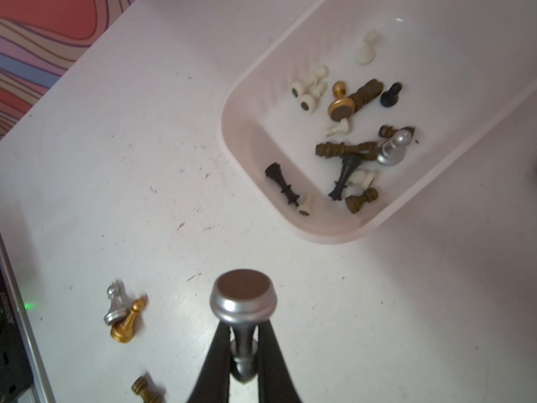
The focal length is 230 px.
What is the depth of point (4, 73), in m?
0.373
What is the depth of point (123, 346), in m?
0.254
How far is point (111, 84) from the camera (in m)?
0.339
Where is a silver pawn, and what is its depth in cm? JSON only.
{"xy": [393, 146], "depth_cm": 21.2}
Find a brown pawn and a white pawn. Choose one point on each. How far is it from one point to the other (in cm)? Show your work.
Brown pawn: at (355, 202), depth ≈ 21.2 cm
White pawn: at (366, 55), depth ≈ 24.6 cm
Offset across the image ≈ 15.3 cm
Depth offset = 24.6 − 21.2 = 3.4 cm
Straight-line distance = √(offset across the image² + depth offset²) = √(15.3² + 3.4²) = 15.7 cm
